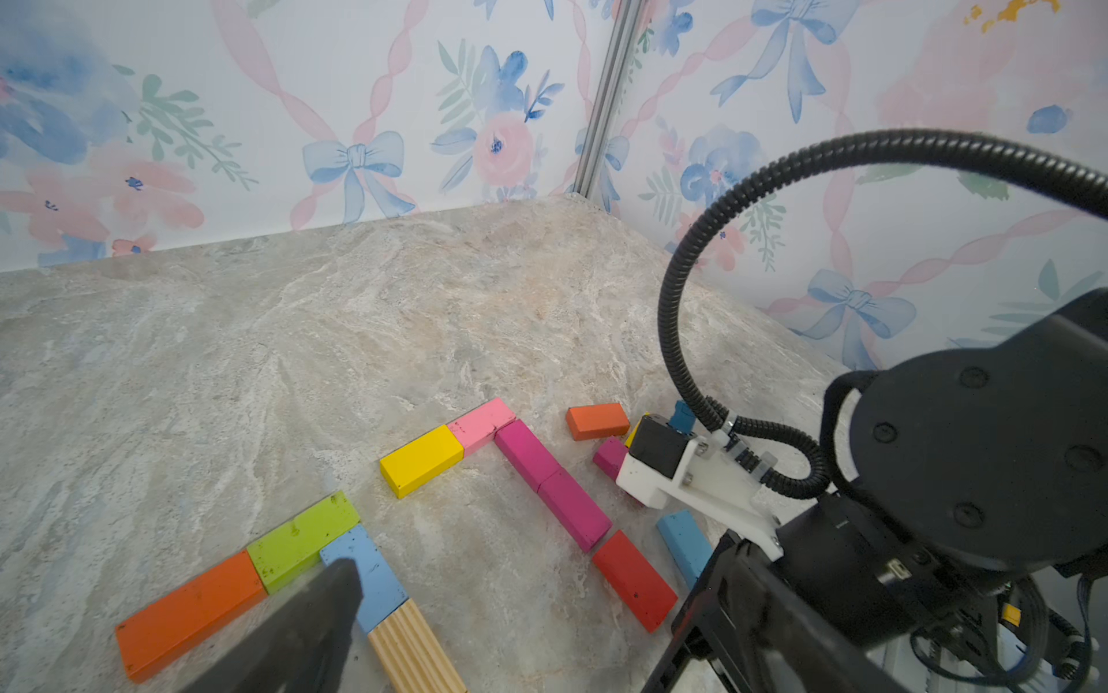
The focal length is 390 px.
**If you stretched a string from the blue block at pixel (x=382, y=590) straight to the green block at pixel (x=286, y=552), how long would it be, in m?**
approx 0.065 m

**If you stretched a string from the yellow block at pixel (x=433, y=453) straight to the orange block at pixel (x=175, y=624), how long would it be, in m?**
approx 0.162 m

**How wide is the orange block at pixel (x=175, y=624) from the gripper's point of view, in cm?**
About 3.1 cm.

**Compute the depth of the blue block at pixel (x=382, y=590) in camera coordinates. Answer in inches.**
It's about 9.4 in away.

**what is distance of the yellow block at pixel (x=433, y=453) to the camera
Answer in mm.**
Its depth is about 311 mm.

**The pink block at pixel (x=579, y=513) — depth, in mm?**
The camera is 305 mm from the pink block at pixel (x=579, y=513).

